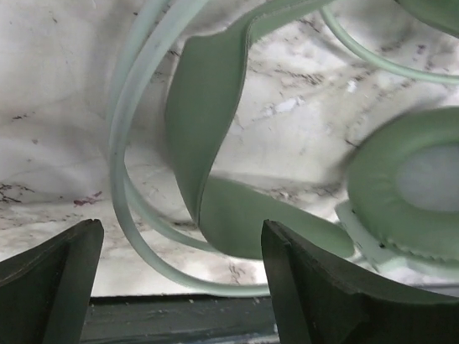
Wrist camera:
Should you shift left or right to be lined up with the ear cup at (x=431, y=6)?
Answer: I'd say right.
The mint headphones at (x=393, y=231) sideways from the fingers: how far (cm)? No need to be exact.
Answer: About 12 cm to the right.
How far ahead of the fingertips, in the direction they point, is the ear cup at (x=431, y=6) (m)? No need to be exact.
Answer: Approximately 0.06 m.
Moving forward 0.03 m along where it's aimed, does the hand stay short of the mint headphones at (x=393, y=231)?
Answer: no
